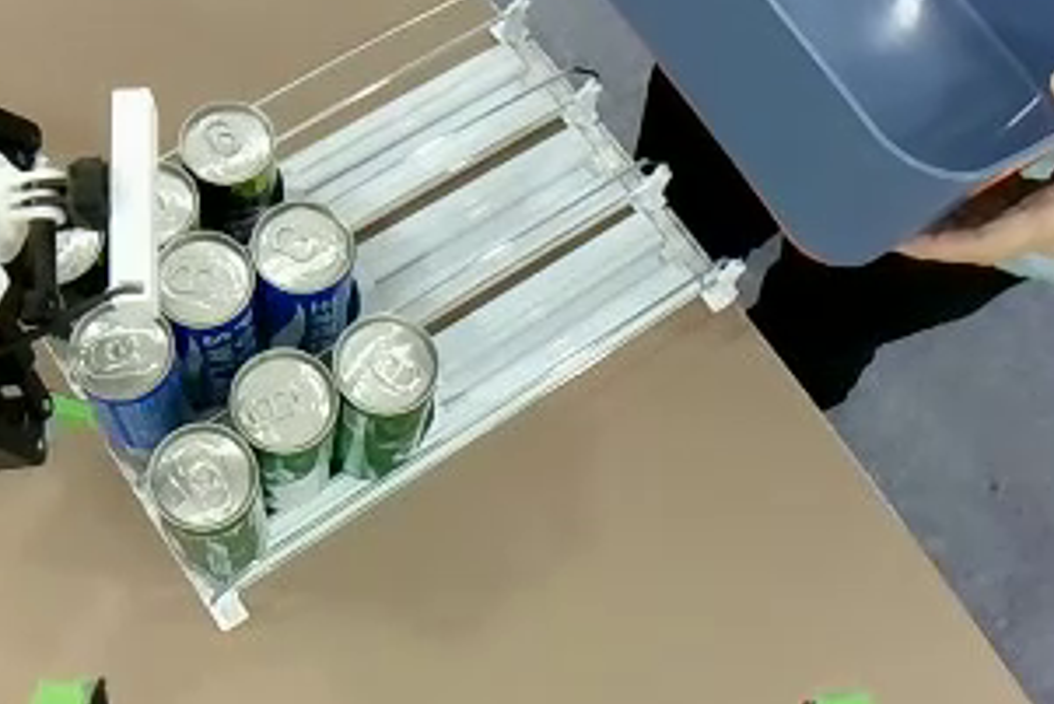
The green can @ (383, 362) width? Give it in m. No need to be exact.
0.04 m
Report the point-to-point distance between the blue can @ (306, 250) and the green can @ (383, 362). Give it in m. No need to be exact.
0.07 m
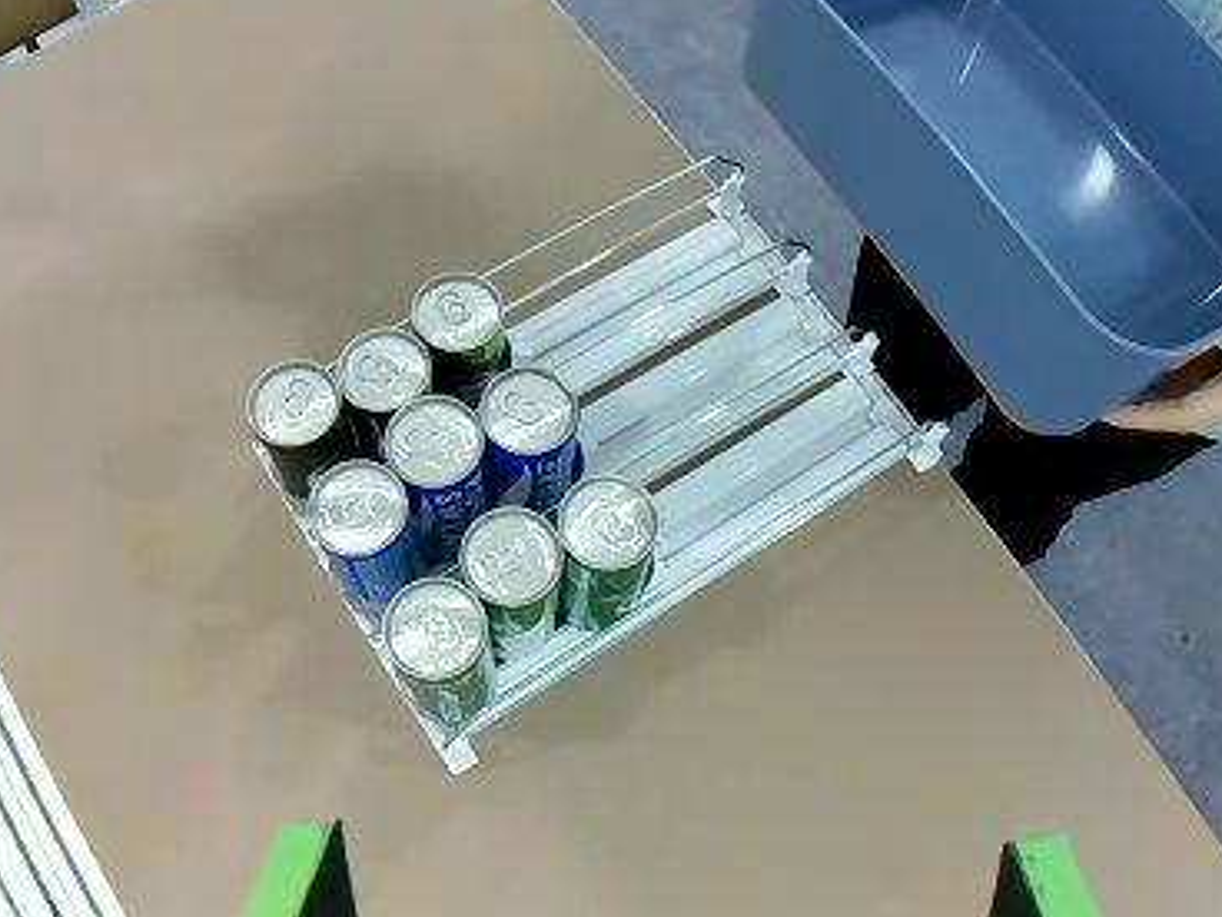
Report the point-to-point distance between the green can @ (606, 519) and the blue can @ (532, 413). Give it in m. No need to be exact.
0.07 m
